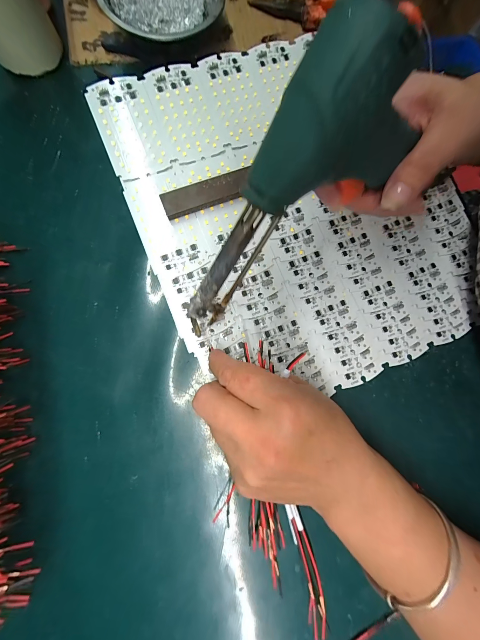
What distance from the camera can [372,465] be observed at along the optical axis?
0.18 meters

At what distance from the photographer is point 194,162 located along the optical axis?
0.22m

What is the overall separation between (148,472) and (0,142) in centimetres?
34.4

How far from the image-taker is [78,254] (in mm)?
248

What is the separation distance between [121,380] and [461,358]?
1.019 ft

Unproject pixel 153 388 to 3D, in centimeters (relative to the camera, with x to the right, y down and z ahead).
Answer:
(-7.3, 5.7, 23.6)

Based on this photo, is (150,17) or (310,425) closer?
(310,425)

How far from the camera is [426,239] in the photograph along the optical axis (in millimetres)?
246

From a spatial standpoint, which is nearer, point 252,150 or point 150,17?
point 252,150

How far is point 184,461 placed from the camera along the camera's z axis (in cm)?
23.0

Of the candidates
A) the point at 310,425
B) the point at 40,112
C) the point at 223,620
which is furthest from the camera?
the point at 40,112

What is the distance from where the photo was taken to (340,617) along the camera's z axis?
0.22 m

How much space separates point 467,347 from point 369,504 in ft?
0.60

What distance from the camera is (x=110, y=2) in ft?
0.81

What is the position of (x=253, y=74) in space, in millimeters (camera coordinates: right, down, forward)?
(13, -228, 225)

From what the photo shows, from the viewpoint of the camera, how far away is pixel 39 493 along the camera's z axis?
0.22m

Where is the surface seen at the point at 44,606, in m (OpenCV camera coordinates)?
(-0.134, 0.196, 0.209)

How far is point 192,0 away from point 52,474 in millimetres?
481

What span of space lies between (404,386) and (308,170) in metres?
0.21

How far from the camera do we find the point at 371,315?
0.787 feet

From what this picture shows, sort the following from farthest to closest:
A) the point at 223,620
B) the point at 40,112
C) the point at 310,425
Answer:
1. the point at 40,112
2. the point at 223,620
3. the point at 310,425

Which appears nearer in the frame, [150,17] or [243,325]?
[243,325]

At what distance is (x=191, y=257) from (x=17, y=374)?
171 mm
